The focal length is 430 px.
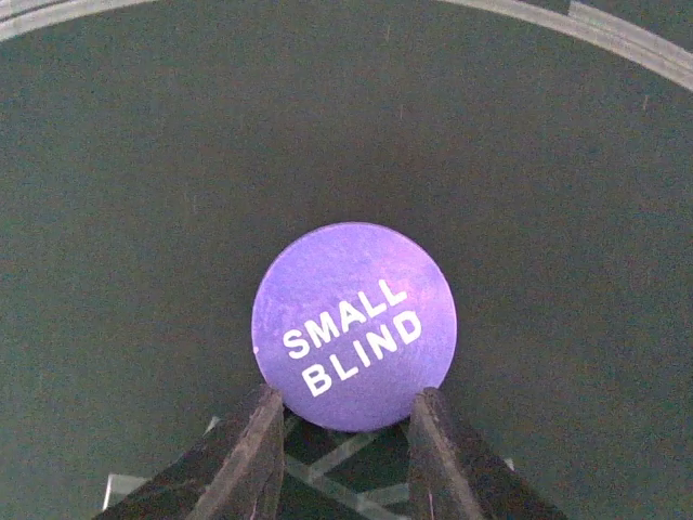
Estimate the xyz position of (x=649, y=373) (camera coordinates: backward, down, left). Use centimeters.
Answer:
(-10.2, 2.8, -7.3)

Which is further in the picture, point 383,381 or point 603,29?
point 603,29

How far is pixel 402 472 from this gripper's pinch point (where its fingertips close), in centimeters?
1.9

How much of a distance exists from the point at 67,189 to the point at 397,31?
0.303 ft

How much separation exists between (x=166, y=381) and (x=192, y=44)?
84mm

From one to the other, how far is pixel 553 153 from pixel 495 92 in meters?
0.022

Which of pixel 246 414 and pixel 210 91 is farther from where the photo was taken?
pixel 210 91

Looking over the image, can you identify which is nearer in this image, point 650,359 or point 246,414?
point 246,414

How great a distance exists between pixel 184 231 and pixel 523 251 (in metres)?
0.083

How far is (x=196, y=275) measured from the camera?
0.329 feet

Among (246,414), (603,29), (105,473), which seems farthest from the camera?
(603,29)

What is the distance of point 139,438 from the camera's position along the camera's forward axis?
3.73 inches

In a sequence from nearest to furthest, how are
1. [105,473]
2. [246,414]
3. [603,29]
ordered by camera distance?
[246,414], [105,473], [603,29]

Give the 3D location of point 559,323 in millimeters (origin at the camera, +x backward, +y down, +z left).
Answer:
(-102, 16, -51)

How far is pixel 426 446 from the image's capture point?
79 mm

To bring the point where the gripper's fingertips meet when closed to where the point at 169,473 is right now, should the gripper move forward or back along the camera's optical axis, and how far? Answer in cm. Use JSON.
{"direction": "back", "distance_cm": 4.1}

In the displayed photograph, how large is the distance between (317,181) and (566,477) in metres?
0.091

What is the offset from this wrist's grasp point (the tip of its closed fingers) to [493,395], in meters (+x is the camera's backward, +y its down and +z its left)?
(-0.004, -0.002, -0.033)

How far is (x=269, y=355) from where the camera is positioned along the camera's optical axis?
89 millimetres

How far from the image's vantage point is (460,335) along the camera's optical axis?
10.1 cm

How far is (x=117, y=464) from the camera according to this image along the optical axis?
9.4 centimetres

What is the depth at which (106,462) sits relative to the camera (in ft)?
0.307

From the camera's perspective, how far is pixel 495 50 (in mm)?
112

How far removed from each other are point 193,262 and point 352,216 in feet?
0.130

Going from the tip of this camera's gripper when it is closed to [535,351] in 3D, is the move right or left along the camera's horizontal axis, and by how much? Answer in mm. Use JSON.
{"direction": "right", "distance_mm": 44}

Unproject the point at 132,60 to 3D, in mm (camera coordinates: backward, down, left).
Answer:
(-107, -51, 55)

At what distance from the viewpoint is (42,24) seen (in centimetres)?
10.7
